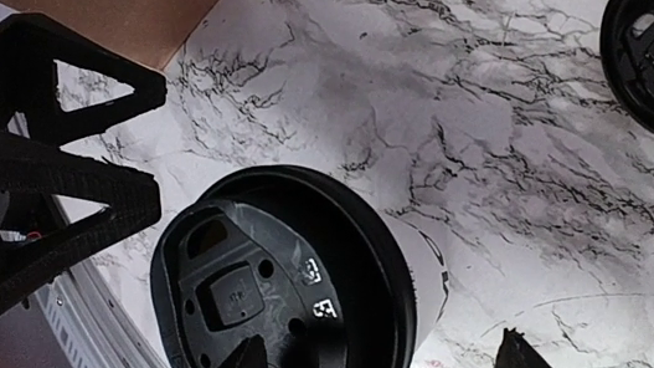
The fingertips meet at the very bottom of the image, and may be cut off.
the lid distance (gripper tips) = 3 cm.
